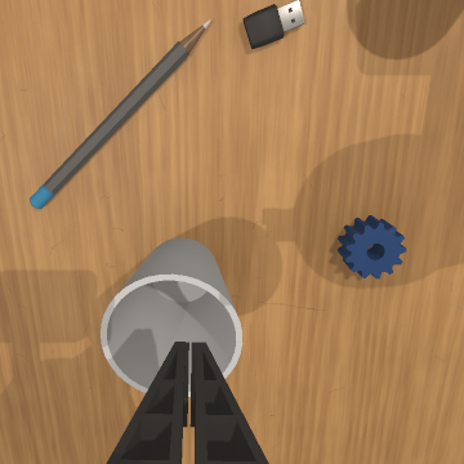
> Depth reading at the gear at column 377, row 253 (millimeters)? Roughly is fine. Format: JSON
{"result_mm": 247}
> Which way should the end effector shift to line up with the gear at column 377, row 253, left or right? Format: JSON
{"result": "right"}
> How far left/right, up/down and in/out from the fingertips is the pencil at column 117, row 117 (millimeters)? Roughly is fine. Format: JSON Positive means left and up and forward.
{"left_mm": 42, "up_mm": 79, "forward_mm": 112}
> How far does the hand have to reach forward to get level with the cup at column 170, row 313 (millimeters)? Roughly is fine. Format: JSON
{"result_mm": 105}
> Which way to the plug at column 272, row 23 from the tool tip, left or right? Format: JSON
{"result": "right"}
> Before grasping the cup at column 170, row 313, should you move the gripper right? Format: JSON
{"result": false}
> Robot, is the spot at pixel column 56, row 93 under 80 mm from your finger tips? Format: JSON
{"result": false}
> What's the forward offset of the plug at column 272, row 23 from the fingertips along the tool axis (millimeters)? Roughly is fine. Format: JSON
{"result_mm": 108}
